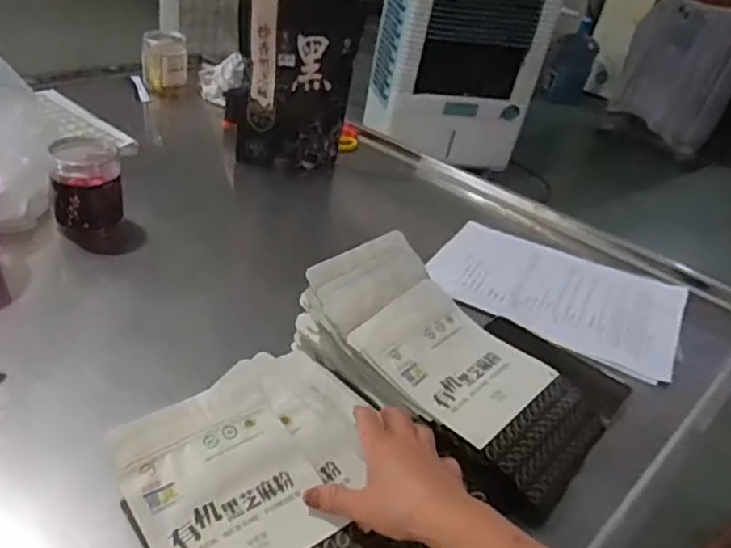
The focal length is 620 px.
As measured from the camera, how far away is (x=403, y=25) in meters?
2.785

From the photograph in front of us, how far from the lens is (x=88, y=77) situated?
1306 millimetres

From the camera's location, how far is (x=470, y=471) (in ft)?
1.694

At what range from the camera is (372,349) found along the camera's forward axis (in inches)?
22.77

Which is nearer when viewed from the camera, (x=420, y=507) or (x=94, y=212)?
(x=420, y=507)

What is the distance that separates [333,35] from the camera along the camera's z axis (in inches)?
38.19

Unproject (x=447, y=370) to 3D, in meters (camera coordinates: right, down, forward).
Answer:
(0.076, 0.093, 0.598)

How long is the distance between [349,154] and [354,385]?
0.659 m

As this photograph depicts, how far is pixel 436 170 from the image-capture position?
3.691 ft

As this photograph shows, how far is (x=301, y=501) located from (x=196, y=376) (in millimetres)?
215

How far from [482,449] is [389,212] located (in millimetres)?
685

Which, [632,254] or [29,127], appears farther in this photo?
[632,254]

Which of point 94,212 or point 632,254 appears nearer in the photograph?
point 94,212

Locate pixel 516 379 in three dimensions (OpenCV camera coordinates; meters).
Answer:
(0.141, 0.103, 0.608)

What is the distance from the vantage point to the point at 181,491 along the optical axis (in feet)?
1.453

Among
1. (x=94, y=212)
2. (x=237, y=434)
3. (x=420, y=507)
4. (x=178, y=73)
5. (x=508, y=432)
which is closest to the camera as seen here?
(x=420, y=507)

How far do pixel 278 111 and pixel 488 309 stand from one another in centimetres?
45.8

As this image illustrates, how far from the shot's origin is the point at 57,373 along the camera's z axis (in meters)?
0.577

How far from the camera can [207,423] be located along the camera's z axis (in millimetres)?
485

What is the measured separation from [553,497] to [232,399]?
0.282m

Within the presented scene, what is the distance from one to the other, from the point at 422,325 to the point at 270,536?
26.9 cm

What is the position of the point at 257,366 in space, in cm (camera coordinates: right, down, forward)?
(-10.0, 8.5, 55.3)

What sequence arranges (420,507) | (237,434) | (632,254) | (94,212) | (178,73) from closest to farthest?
(420,507), (237,434), (94,212), (632,254), (178,73)
